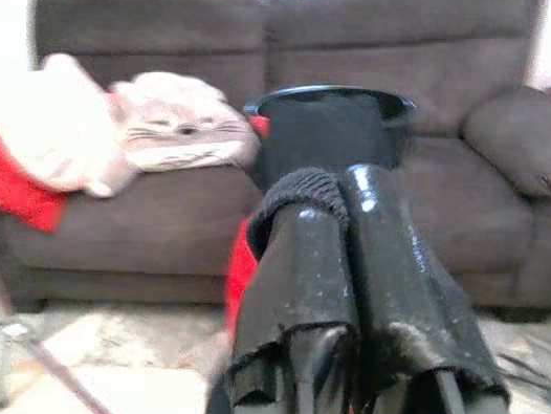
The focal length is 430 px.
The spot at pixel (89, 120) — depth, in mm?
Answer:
1117
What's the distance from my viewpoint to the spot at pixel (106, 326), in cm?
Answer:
126.8
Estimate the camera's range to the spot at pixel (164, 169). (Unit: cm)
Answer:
115.9
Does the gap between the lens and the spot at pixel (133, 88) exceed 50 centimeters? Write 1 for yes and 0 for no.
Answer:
1
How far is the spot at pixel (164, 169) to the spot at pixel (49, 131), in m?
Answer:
0.286
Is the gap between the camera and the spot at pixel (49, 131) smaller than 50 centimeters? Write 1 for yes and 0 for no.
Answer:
0
